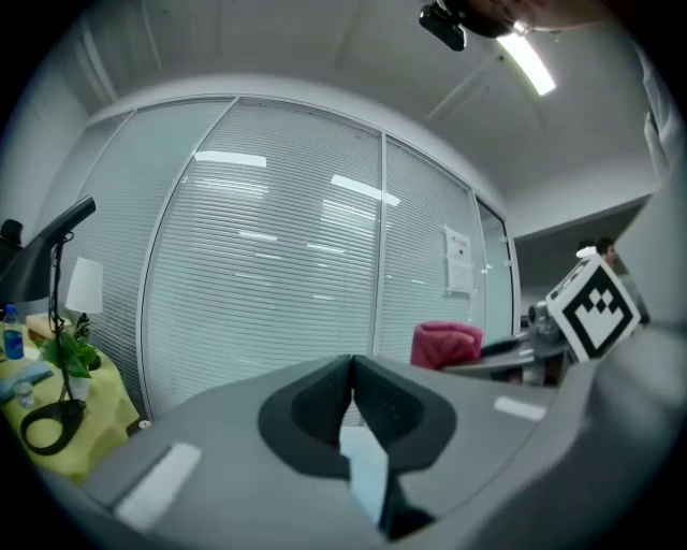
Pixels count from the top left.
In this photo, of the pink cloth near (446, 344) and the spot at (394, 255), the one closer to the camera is the pink cloth near (446, 344).
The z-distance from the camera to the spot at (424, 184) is 114.7 centimeters.
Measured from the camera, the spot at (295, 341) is 69.6 centimeters away.
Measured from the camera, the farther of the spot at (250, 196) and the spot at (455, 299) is the spot at (455, 299).
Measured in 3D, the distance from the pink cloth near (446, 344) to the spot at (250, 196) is 93.7 centimeters.
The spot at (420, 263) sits 99.5 centimeters from the camera.
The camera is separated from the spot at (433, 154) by 124.4 centimeters.
